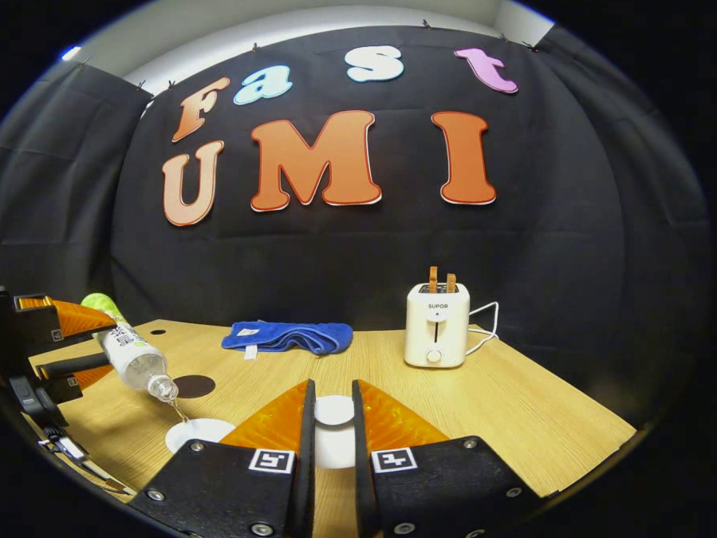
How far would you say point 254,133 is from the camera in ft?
2.068

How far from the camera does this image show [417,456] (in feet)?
0.217

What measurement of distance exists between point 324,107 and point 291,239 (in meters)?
0.462

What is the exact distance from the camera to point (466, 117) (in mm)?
526

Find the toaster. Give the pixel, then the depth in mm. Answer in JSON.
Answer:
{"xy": [437, 323], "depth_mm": 423}

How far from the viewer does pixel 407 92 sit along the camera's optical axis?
559mm

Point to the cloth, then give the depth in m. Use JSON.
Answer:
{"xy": [285, 335], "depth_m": 0.581}

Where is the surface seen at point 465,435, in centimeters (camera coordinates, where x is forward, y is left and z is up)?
(23.1, -14.0, -22.9)

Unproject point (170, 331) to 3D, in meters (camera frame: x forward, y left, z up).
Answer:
(0.644, 0.606, -0.235)

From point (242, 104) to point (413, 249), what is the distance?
79.1 centimetres

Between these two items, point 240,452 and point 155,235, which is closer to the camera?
point 240,452

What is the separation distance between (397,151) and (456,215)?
23.3 centimetres

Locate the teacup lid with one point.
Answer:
(333, 411)

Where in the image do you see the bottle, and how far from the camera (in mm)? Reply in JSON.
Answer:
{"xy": [132, 355], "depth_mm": 165}

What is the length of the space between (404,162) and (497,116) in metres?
0.333

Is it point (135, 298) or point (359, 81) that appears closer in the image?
point (359, 81)

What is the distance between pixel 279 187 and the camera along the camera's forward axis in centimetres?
64.0

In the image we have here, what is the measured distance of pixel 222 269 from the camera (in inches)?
27.00

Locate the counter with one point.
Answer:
(519, 423)

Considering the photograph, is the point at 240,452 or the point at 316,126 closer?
the point at 240,452

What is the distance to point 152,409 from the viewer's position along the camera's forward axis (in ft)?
0.828

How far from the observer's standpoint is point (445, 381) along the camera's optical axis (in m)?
0.386
